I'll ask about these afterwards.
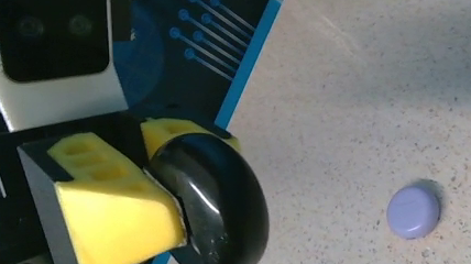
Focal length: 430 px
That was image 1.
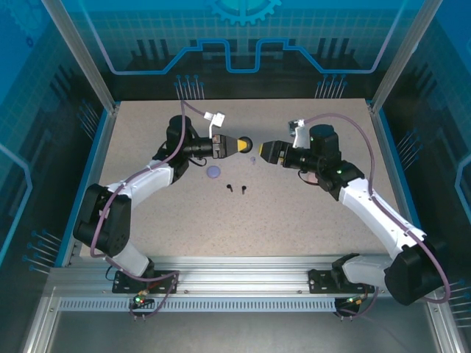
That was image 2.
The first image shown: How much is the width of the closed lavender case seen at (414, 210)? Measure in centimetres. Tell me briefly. About 4.6 cm.
